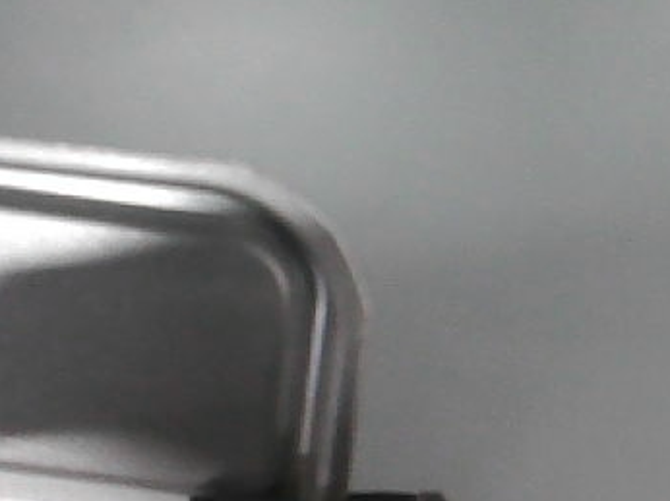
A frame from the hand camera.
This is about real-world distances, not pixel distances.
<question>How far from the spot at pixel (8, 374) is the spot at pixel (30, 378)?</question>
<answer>About 0.3 cm apart.</answer>
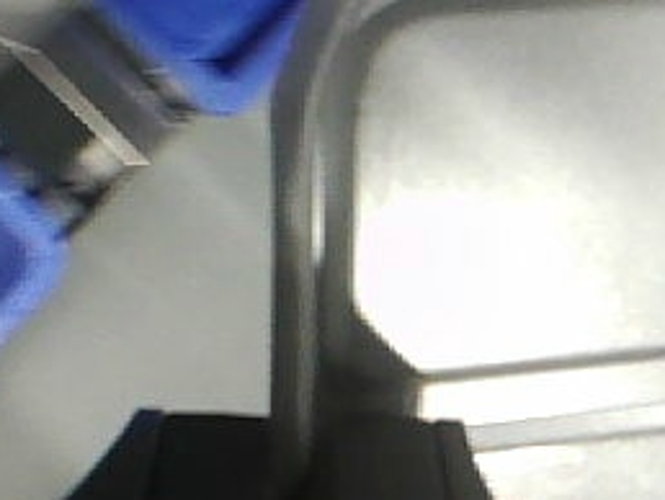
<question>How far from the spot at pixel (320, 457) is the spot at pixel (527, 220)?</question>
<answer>About 4.8 cm apart.</answer>
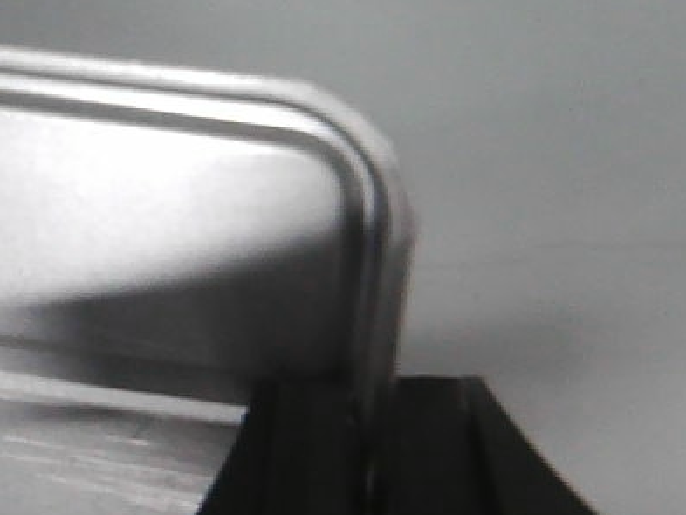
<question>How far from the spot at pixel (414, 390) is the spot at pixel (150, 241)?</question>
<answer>About 4.4 cm apart.</answer>
